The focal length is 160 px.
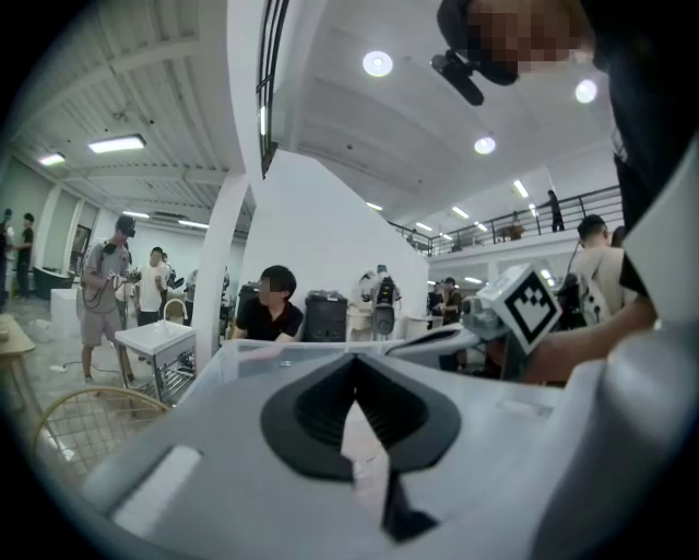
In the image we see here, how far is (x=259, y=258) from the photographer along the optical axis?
7.884 feet

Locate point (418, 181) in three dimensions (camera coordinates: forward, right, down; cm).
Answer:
(576.0, 265.8, -361.7)

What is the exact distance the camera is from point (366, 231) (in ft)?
10.949

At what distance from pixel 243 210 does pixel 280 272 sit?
2.879 meters

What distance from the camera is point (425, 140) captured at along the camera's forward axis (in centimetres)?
410.8

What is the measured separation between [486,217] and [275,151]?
7919 millimetres

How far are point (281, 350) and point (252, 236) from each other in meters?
2.552

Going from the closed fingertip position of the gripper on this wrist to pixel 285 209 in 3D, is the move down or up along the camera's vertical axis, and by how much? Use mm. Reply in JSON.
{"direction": "up", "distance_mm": 1151}

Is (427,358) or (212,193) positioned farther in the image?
(212,193)

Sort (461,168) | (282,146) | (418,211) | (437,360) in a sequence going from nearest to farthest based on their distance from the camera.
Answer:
(437,360)
(282,146)
(461,168)
(418,211)

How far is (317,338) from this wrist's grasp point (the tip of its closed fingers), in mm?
2084

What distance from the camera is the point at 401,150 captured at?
470.6cm

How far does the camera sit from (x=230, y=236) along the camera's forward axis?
1.641 metres

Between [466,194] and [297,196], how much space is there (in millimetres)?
6358

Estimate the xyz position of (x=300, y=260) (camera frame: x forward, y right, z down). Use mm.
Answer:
(2683, -850, -194)

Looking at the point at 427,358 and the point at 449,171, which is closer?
the point at 427,358

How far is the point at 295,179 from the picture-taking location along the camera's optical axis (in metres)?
2.768

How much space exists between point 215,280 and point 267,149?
2.712 meters

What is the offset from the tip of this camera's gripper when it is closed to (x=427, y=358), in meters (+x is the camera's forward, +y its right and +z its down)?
(0.045, 0.073, 0.039)

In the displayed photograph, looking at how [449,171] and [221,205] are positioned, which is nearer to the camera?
[221,205]

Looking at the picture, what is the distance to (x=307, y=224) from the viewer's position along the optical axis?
9.171 feet

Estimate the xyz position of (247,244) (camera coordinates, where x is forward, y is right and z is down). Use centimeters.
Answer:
(234.6, -165.8, -44.5)

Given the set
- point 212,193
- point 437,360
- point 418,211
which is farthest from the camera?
point 418,211

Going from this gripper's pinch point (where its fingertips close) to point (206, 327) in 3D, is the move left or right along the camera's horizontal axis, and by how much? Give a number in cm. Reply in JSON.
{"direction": "left", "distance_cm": 152.8}

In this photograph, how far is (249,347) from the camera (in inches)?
14.76

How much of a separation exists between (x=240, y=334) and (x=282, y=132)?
5.259 metres

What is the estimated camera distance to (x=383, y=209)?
297.17 inches
